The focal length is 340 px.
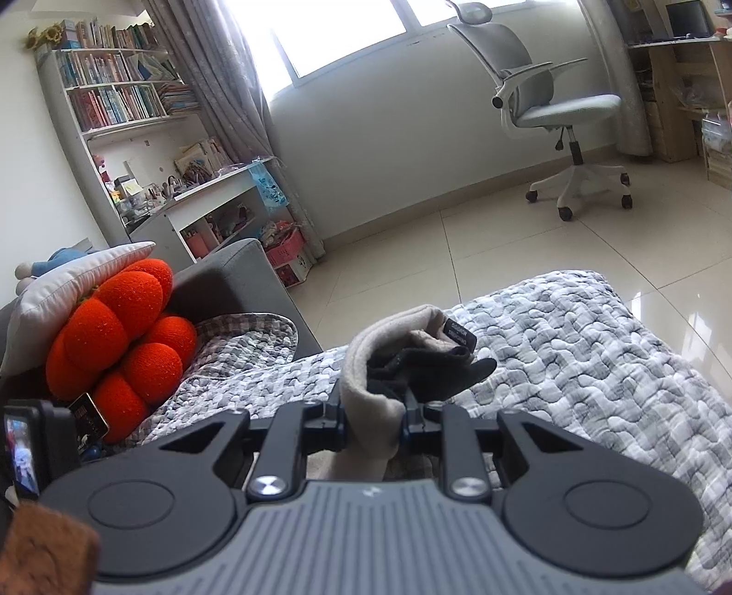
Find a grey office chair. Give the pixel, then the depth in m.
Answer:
[551, 109], 1.115 m

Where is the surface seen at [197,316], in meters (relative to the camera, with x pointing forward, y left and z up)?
(0.697, 0.375, -0.040)

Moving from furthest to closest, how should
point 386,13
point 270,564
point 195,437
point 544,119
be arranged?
point 386,13
point 544,119
point 195,437
point 270,564

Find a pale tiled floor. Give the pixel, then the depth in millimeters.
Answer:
(505, 238), 1385 millimeters

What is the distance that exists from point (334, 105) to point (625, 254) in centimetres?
170.1

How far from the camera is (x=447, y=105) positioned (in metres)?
1.72

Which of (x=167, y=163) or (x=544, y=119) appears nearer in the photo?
(x=544, y=119)

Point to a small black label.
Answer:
[460,332]

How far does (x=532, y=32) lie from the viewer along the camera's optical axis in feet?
4.36

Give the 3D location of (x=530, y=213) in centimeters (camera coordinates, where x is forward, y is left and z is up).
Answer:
(147.9, -78.8, 40.6)

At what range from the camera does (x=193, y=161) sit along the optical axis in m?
1.70

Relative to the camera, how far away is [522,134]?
4.117 feet

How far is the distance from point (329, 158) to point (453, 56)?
0.99m

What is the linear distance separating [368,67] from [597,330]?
197.6 centimetres

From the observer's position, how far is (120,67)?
1.15 m

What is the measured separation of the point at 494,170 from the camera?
6.143ft

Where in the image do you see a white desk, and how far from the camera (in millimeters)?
[219, 192], 1385 millimeters

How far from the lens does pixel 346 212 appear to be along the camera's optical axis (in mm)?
2118

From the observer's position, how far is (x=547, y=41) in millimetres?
1334

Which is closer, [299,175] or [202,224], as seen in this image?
[202,224]

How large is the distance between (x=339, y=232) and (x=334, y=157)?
48.7cm
